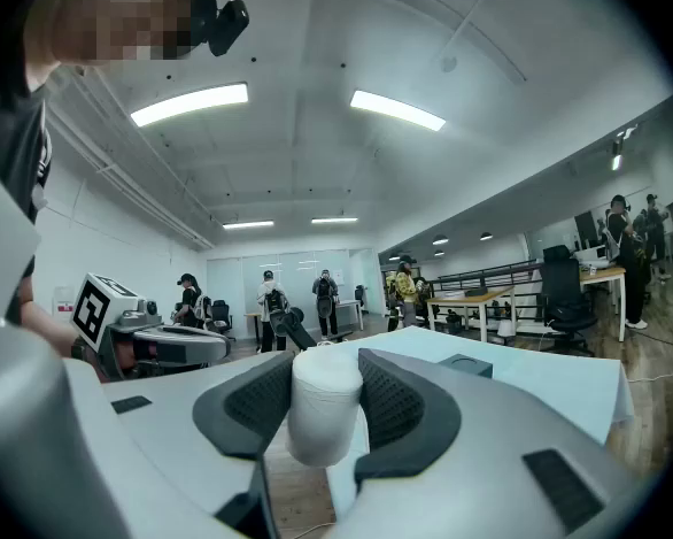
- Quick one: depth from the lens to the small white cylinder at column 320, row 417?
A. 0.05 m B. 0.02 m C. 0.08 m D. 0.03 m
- C
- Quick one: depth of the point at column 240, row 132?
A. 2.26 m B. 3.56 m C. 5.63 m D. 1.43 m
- A
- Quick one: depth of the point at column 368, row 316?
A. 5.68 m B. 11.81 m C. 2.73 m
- A
